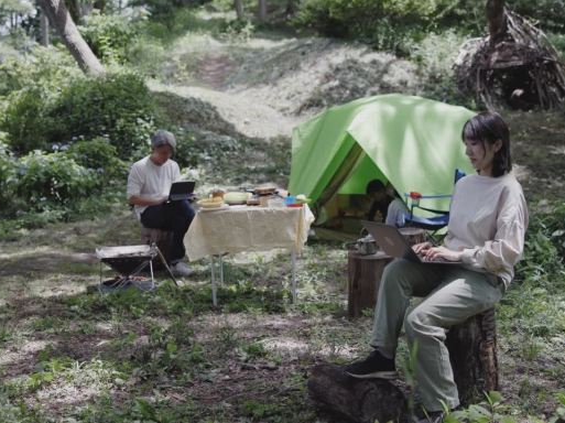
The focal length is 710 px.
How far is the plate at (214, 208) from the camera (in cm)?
550.0
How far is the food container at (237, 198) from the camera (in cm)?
575.8
